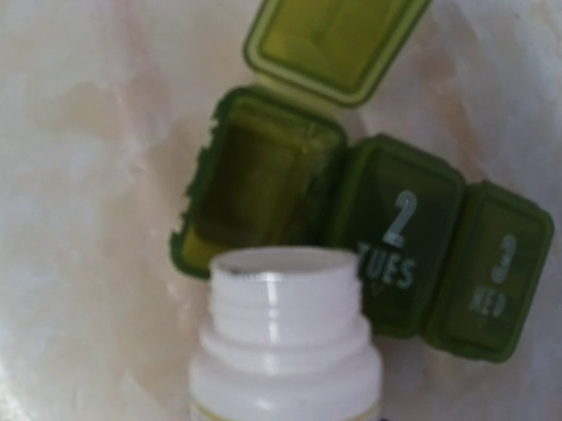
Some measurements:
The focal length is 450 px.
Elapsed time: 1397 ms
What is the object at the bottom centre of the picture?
It is a white bottle without a cap.

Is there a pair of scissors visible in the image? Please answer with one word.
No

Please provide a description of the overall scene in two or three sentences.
An open white bottle is seen in front of a green pill organizer with compartments labelled by day. One compartment of the organizer has its lid raised, while the two marked for Tuesday and Wednesday are closed. Both objects are set against a pale, marbled surface.

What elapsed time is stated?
The stated elapsed time is 1397 ms.

What's the distance from my viewpoint to the pill box located at (404, 254)? Give it in inches. Leave out the unit.
3.7

